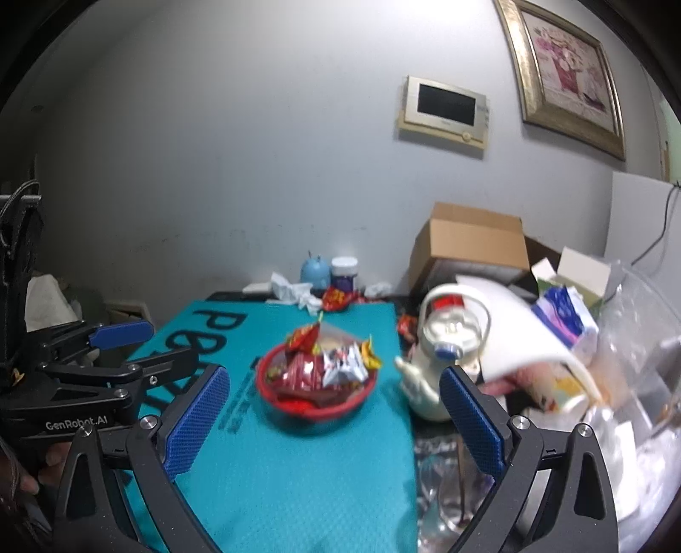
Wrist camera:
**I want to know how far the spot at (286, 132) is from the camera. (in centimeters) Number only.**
59.9

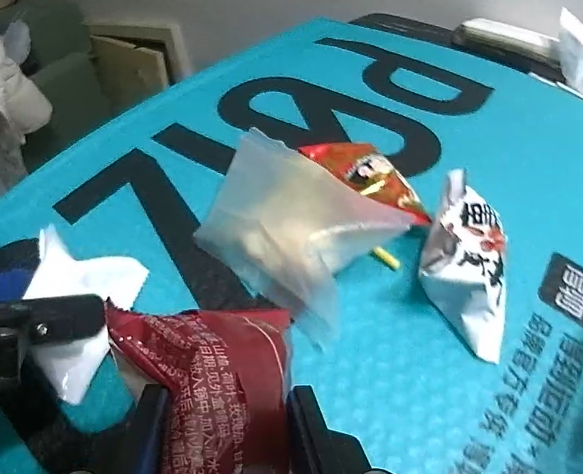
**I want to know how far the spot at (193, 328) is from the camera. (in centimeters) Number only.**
11.9

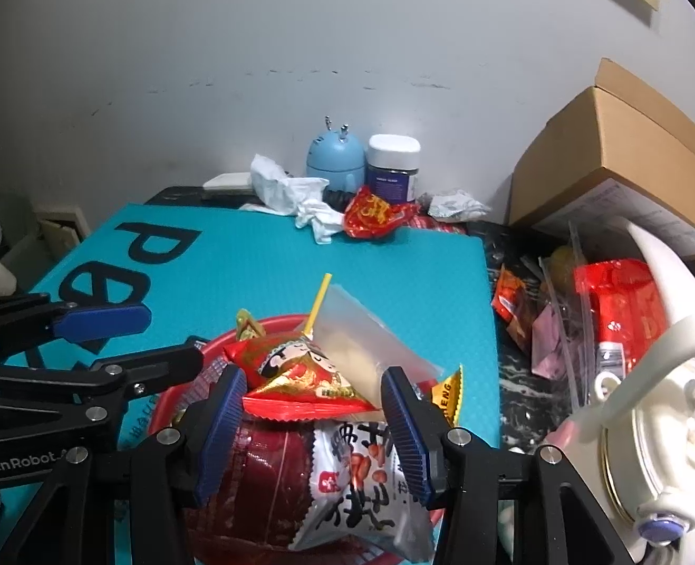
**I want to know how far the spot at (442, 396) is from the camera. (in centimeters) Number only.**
15.3

